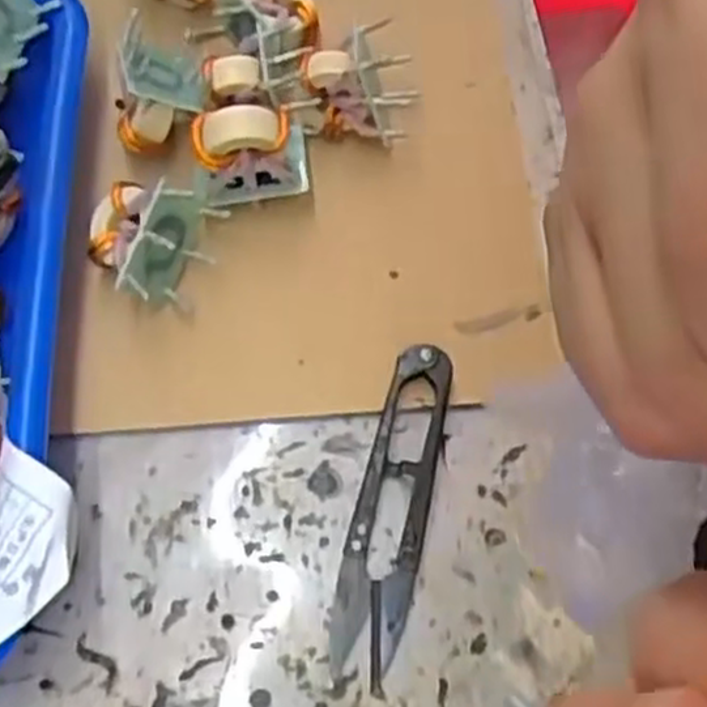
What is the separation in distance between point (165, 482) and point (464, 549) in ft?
0.321

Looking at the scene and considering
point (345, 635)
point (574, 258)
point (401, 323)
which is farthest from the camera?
point (401, 323)

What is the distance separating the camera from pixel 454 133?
36.0 centimetres

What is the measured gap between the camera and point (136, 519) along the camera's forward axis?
312mm

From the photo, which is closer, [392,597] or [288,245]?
[392,597]

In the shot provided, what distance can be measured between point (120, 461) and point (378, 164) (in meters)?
0.137

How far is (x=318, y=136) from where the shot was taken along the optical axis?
35.3cm

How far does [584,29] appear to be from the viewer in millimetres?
1067

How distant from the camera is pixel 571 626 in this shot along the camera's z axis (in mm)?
298

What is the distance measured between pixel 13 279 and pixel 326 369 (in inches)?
4.29

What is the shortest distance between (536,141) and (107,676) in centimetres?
23.3

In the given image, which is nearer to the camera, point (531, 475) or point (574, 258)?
point (574, 258)

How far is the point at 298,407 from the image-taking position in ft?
1.054

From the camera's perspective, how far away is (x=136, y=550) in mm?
308

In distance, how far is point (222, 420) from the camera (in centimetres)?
32.0

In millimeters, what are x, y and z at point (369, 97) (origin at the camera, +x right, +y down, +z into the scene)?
(5, -89, 332)

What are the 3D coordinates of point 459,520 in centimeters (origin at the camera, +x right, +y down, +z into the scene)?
(3.4, 5.3, 31.1)

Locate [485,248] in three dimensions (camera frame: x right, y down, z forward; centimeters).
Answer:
(4.7, -3.8, 34.4)

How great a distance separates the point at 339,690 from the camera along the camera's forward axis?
292mm

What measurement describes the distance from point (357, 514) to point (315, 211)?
107mm

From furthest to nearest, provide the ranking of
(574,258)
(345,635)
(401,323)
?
1. (401,323)
2. (345,635)
3. (574,258)

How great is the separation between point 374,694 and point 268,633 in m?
0.036

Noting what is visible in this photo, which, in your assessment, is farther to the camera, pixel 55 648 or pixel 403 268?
pixel 403 268
